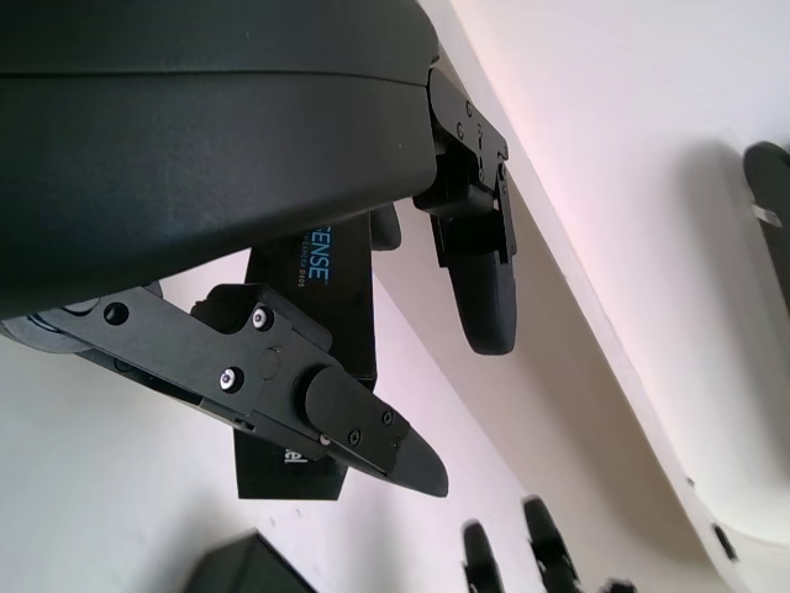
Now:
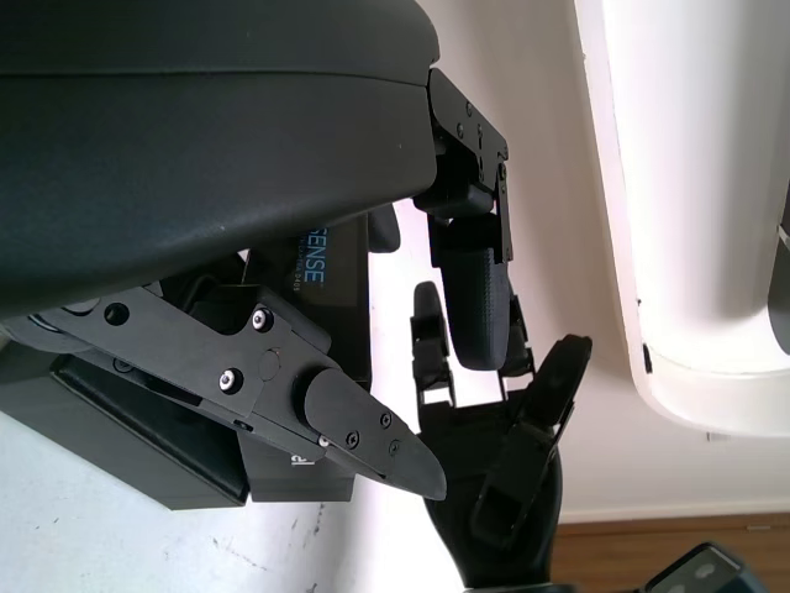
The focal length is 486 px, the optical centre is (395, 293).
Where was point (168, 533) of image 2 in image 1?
out of view
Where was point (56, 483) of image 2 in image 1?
out of view
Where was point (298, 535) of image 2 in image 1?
out of view
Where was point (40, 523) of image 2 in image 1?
out of view
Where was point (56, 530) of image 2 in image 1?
out of view
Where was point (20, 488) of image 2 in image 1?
out of view
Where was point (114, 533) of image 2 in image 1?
out of view
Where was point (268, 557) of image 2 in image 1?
out of view
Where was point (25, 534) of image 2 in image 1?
out of view
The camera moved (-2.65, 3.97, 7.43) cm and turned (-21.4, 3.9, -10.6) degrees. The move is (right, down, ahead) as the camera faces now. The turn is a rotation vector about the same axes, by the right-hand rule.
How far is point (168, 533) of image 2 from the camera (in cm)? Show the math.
In image 1: out of view, so can't triangulate
Depth ≈ 20.2 cm
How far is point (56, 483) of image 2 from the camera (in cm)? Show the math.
In image 1: out of view, so can't triangulate
Depth ≈ 16.4 cm
